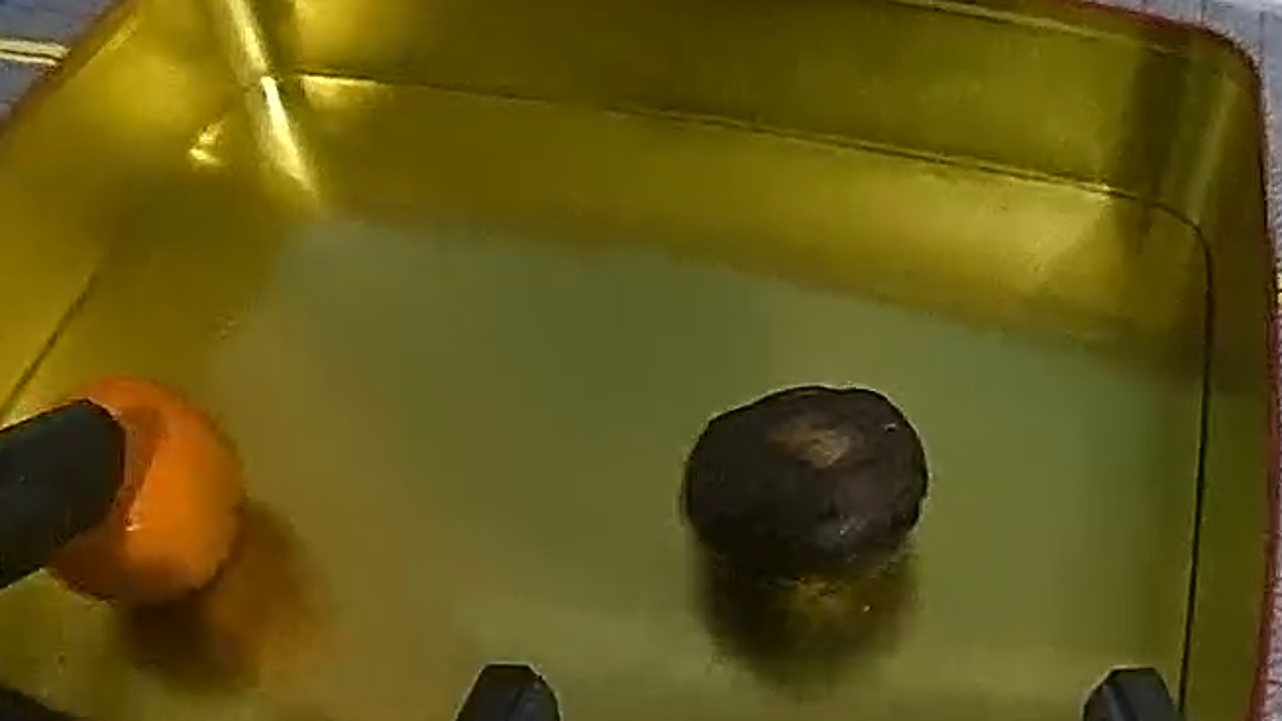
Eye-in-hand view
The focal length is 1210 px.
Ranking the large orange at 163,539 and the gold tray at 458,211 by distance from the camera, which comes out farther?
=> I'd go with the gold tray.
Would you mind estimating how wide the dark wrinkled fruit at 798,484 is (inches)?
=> Looks like 1.5 inches.
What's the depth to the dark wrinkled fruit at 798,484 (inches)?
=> It's roughly 7.0 inches from the lens.
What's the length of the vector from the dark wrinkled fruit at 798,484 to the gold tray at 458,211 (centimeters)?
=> It comes to 11.5 centimeters.
